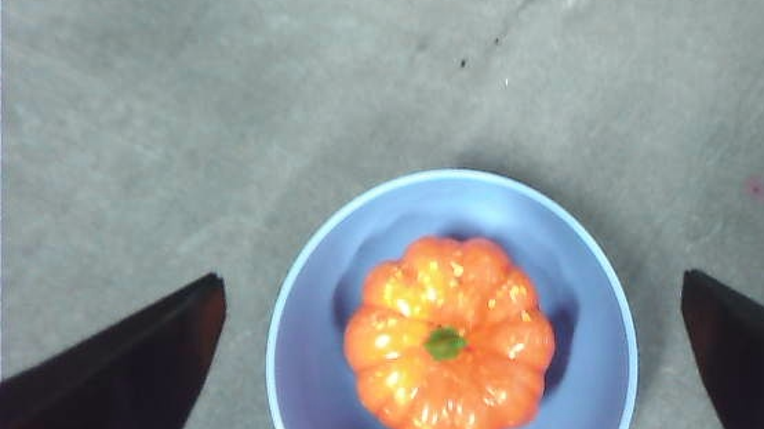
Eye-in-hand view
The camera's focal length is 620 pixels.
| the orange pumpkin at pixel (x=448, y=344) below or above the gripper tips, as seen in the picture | Below. |
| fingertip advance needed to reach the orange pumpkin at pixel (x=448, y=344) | 7.8cm. |
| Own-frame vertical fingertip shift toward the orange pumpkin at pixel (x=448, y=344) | Down. |
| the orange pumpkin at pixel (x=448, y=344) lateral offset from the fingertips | Left by 0.2cm. |
